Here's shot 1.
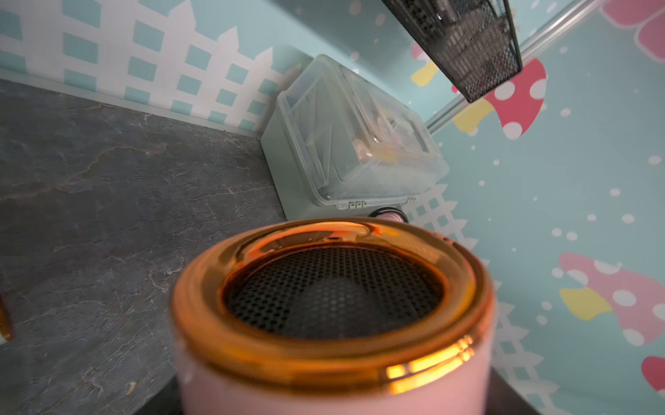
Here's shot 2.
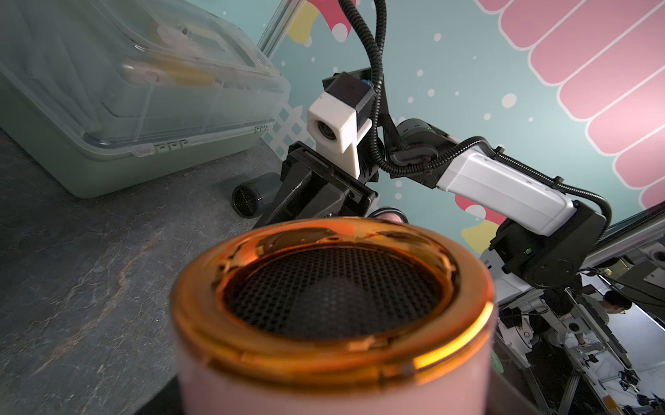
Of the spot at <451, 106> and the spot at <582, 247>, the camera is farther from the spot at <451, 106>.
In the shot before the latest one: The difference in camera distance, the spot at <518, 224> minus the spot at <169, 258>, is 34.6 centimeters.
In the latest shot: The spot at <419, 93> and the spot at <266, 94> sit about 40.3 centimeters from each other.
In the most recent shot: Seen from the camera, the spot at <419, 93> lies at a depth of 63.0 centimeters.
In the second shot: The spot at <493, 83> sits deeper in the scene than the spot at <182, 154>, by 18.5 centimeters.
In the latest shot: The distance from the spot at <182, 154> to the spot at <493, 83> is 70.3 centimeters.
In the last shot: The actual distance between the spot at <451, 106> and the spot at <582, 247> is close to 42.6 centimeters.
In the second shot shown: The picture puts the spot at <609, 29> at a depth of 48.9 centimeters.
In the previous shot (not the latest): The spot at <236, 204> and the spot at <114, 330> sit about 20.0 centimeters from each other.
